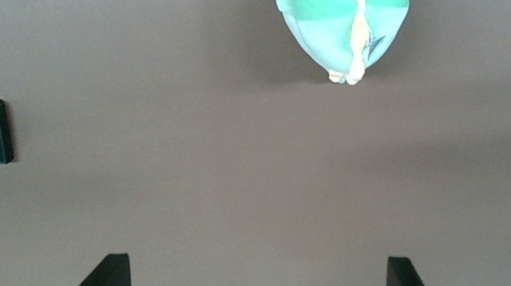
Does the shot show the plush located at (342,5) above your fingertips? Yes.
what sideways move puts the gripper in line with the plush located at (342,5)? Right: 5.4 centimeters.
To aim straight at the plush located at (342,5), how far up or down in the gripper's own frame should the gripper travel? Up: 12.1 centimeters.
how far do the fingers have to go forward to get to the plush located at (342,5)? 20.7 centimeters.
